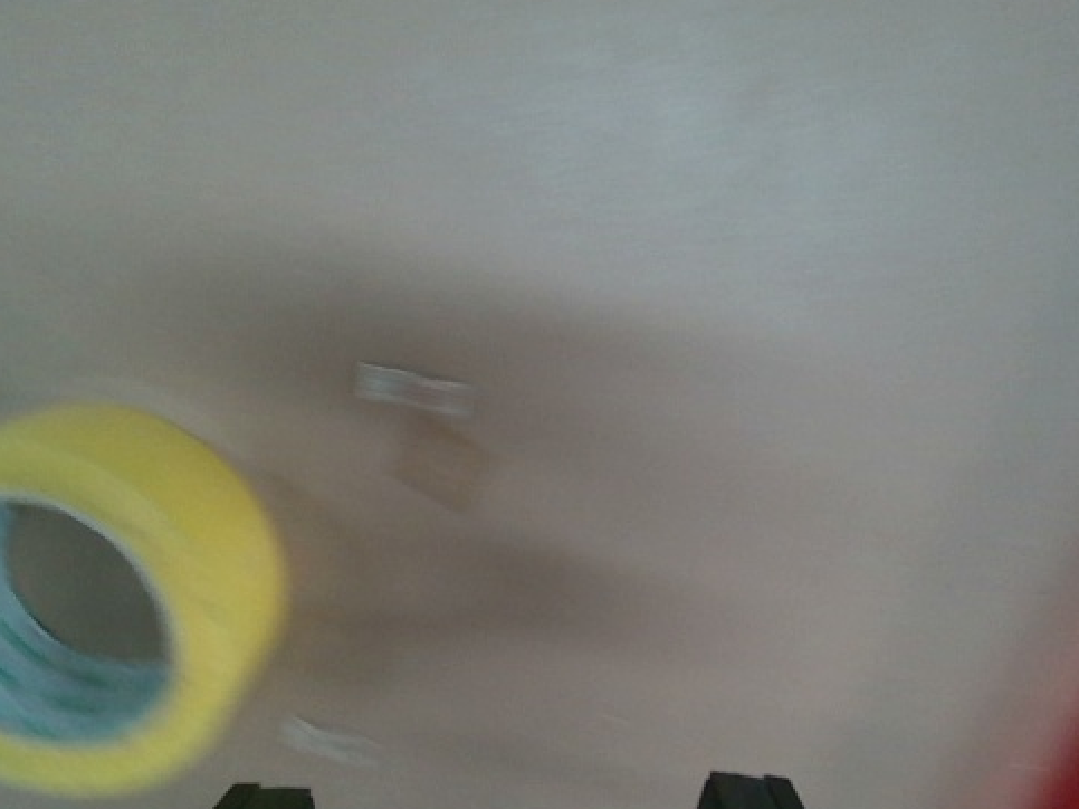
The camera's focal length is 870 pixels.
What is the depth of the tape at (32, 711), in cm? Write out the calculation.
Physical span ≈ 11.5 cm
Edges: (65, 407), (65, 794)
Apparent span = 794 - 407 = 387 px
Distance from the camera = focal length · physical span / apparent span = 870 · 11.5 / 387 = 25.9 cm
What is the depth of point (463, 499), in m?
0.276
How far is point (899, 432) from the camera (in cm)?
26.8
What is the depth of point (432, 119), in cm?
24.1
